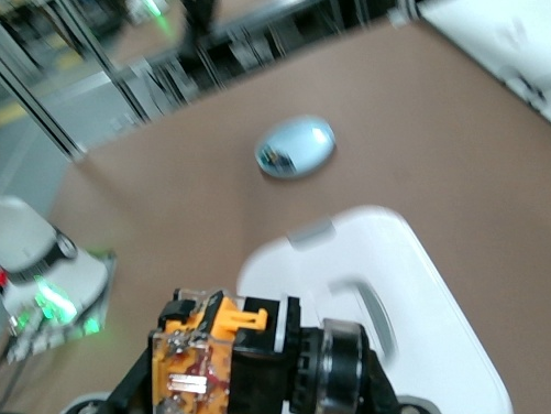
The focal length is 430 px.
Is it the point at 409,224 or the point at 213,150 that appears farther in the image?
the point at 213,150

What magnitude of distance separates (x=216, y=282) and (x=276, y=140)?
14.15 inches

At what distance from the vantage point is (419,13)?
1.25 m

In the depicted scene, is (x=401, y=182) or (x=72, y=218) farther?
(x=72, y=218)

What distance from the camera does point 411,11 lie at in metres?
1.25

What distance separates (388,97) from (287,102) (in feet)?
0.92

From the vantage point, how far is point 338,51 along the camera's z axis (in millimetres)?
1257

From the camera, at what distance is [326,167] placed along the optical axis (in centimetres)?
90.1

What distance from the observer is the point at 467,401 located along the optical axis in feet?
1.19

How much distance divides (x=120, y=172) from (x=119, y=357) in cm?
61.1

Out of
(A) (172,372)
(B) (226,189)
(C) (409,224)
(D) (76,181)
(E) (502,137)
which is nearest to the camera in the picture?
(A) (172,372)

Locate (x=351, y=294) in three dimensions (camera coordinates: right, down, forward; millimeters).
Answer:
(87, 100, 481)

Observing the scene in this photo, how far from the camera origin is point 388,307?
1.482ft

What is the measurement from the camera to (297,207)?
84.7cm

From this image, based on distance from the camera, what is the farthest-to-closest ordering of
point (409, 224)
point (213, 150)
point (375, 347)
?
point (213, 150), point (409, 224), point (375, 347)

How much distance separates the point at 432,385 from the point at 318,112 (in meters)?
0.79

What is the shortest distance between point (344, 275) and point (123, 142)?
3.414 ft

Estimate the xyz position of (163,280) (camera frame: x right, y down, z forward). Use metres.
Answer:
(-0.219, 0.143, 0.841)

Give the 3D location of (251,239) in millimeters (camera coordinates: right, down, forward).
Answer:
(-46, 63, 831)

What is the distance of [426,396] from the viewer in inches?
14.90

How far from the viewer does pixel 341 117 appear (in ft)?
3.31

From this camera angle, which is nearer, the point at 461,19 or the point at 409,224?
the point at 409,224

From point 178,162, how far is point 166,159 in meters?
0.06
